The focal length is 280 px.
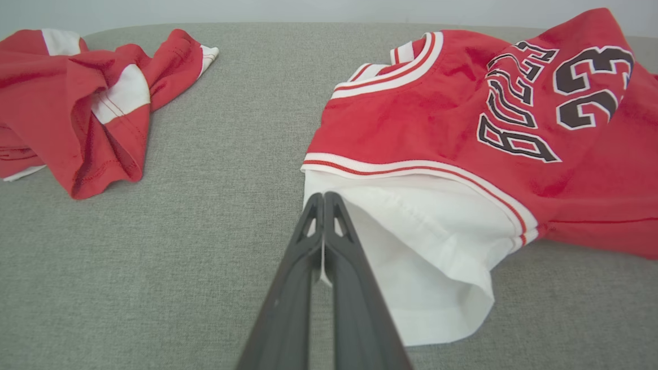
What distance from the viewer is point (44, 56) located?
226mm

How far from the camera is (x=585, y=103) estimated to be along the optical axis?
209mm

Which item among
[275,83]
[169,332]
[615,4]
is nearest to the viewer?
[169,332]

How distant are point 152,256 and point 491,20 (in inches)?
24.62

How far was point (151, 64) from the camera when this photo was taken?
0.23 metres

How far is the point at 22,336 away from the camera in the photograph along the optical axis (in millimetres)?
153

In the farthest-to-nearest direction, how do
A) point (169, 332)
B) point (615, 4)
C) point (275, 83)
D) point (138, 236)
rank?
point (615, 4) > point (275, 83) > point (138, 236) > point (169, 332)

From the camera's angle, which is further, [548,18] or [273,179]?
[548,18]

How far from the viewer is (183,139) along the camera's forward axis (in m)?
0.22

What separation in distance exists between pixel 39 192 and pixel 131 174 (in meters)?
0.08

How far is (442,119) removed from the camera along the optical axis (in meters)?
0.21

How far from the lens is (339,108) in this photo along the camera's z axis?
0.21 m

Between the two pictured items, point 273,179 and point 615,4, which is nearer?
point 273,179

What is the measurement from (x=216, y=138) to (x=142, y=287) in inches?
4.54

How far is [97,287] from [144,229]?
1.69 inches

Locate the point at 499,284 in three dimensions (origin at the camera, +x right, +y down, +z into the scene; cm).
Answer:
(10.5, 6.1, 17.4)

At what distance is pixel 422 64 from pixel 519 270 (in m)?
0.17

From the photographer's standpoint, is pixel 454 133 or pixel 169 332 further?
pixel 454 133

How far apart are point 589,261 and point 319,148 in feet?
0.64

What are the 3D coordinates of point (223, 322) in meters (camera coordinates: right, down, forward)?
(-0.061, 0.080, 0.161)

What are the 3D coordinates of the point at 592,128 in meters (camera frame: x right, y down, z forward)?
(0.194, -0.042, 0.199)

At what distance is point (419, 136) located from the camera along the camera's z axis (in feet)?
0.65

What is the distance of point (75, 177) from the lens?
185mm
